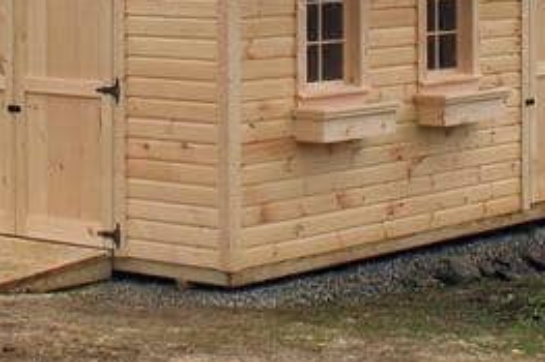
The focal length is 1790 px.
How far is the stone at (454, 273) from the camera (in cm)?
1364.8
